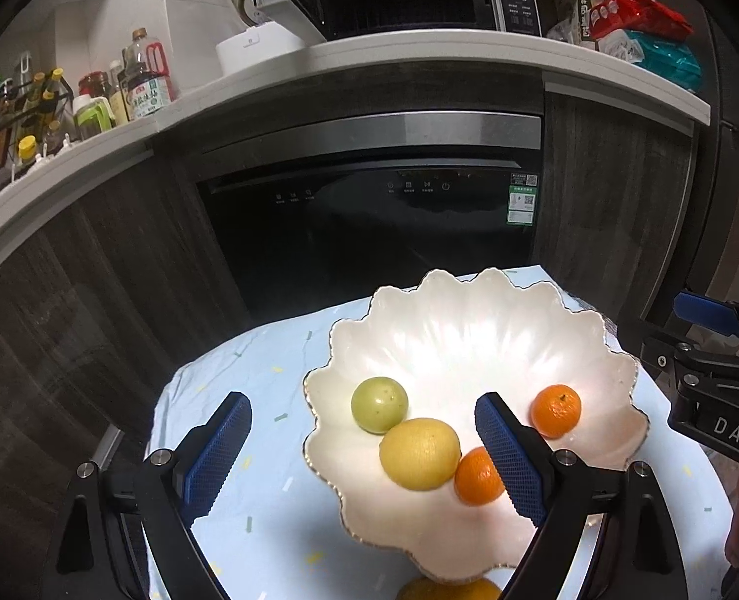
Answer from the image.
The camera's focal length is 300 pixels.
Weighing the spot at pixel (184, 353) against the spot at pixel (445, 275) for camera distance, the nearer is the spot at pixel (445, 275).
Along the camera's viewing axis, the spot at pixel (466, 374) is 0.288 m out.
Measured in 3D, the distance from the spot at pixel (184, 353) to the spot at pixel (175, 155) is 0.388 m.
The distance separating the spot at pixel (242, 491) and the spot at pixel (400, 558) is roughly 0.149 m.
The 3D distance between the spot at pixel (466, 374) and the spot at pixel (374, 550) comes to 0.188 m.
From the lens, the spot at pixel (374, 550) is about 0.175 m away.
